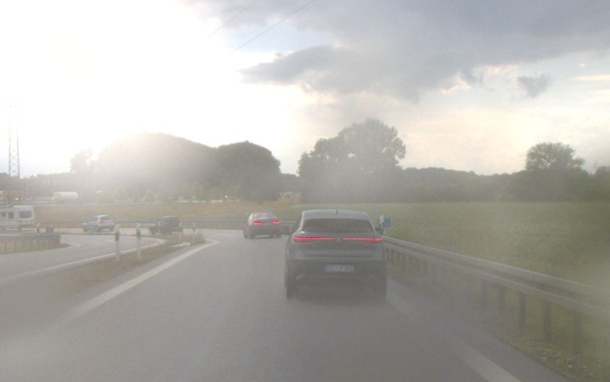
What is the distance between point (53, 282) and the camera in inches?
886

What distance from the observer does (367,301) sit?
17.3 metres

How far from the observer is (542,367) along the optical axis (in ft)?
36.3

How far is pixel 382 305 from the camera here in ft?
56.7

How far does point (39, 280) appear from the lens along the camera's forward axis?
75.5ft

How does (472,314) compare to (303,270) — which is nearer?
(472,314)

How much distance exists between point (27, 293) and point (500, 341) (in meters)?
10.3

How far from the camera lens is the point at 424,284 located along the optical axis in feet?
68.9

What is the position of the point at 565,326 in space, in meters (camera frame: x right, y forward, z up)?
(3.24, 13.11, -1.61)

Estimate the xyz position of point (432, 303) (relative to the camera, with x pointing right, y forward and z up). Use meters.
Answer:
(2.10, 17.35, -1.75)

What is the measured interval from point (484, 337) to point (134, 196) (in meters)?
21.0

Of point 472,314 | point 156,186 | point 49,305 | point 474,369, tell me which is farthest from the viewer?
point 156,186

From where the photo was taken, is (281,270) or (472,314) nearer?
(472,314)

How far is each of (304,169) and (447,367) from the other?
7.55m

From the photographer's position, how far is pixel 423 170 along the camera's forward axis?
39868 millimetres

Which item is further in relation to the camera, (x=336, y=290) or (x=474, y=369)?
(x=336, y=290)

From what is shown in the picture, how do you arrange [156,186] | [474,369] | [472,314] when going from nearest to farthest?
1. [474,369]
2. [472,314]
3. [156,186]

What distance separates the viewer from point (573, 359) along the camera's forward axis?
11.1m

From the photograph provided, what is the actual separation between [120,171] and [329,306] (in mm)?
16519

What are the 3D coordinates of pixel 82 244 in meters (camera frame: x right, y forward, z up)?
(-6.76, 32.02, -1.53)

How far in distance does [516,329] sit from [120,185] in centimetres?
2025

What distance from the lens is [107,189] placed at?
32.1m

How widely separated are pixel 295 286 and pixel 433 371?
24.1ft
